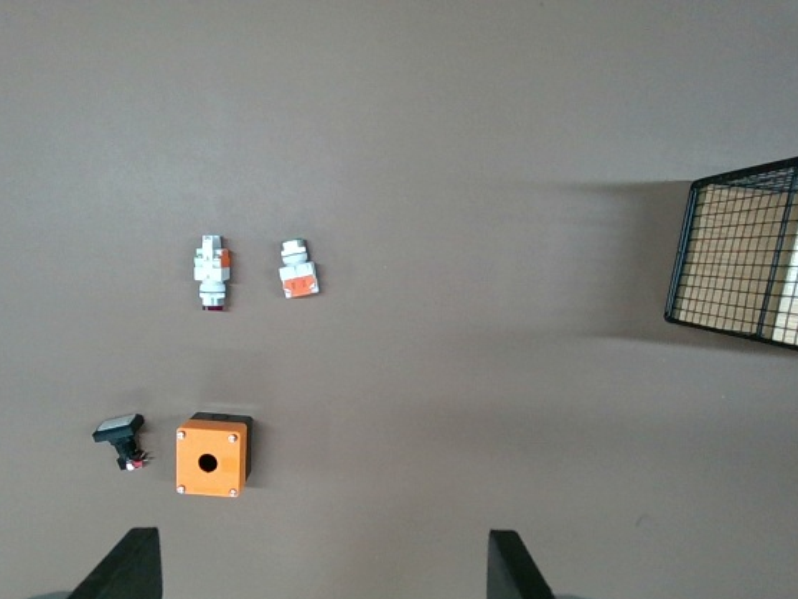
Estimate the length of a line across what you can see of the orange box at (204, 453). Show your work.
Actual size: about 7.9 cm
Endpoints: (177, 453), (249, 455)
Apparent size = sqrt((249 - 177)^2 + (455 - 453)^2) = 72 px
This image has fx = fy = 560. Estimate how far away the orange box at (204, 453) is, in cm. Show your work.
Distance from the camera = focal length * actual size / apparent size = 560 * 7.9 / 72 = 61.4 cm
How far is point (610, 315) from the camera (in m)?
0.641
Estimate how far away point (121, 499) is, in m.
0.699
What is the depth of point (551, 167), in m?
0.614
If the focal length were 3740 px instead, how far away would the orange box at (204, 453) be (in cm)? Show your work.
Distance from the camera = focal length * actual size / apparent size = 3740 * 7.9 / 72 = 410.4 cm
